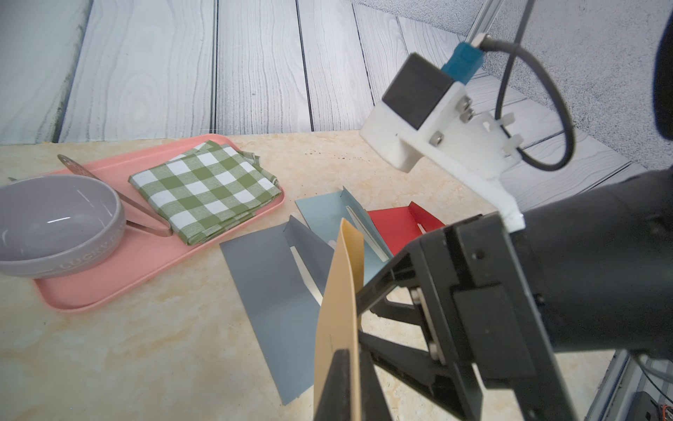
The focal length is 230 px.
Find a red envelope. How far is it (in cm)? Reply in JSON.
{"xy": [396, 221], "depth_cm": 47.6}
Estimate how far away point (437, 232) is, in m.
0.104
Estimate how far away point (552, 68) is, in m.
0.566
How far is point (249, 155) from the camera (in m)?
0.442
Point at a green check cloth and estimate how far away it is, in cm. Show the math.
Position in the image: (206, 190)
Edges: (158, 213), (259, 163)
Size in pixels = sqrt((259 - 158)^2 + (213 - 163)^2) = 113 px
Real size: about 17.6 cm
Distance = focal length * real size / size in pixels = 230 * 17.6 / 113 = 35.8 cm
